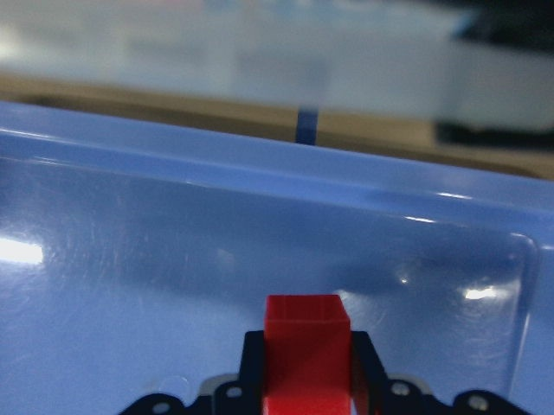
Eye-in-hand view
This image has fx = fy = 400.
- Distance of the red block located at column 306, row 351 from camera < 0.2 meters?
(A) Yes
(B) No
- (A) Yes
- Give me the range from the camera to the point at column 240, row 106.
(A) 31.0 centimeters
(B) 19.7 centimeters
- (B) 19.7 centimeters
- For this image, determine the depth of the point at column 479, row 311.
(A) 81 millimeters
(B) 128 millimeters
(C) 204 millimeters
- (C) 204 millimeters
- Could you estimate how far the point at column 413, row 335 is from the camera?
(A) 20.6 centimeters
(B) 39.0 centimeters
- (A) 20.6 centimeters
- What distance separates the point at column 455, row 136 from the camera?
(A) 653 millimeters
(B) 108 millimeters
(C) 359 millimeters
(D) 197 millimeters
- (D) 197 millimeters
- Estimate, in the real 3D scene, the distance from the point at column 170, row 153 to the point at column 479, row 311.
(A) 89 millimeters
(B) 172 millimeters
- (B) 172 millimeters
